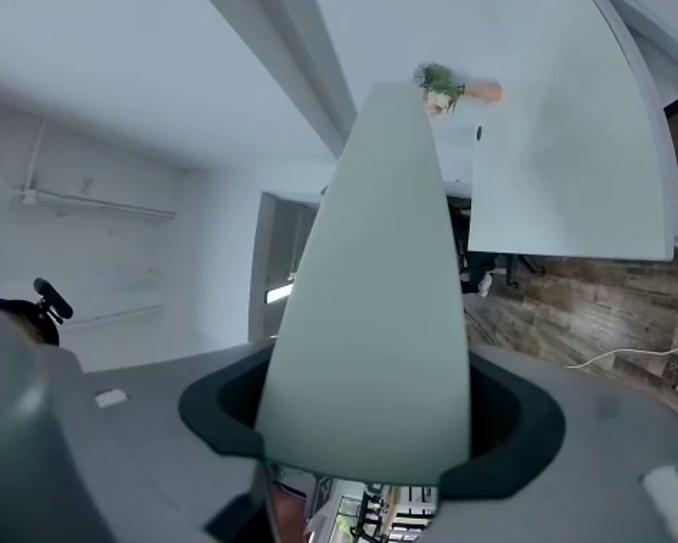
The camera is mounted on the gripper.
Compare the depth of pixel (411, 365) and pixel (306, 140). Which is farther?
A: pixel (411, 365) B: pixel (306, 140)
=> B
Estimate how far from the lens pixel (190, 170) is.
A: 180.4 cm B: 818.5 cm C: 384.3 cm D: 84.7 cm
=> A
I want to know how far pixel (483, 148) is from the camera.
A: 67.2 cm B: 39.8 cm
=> A
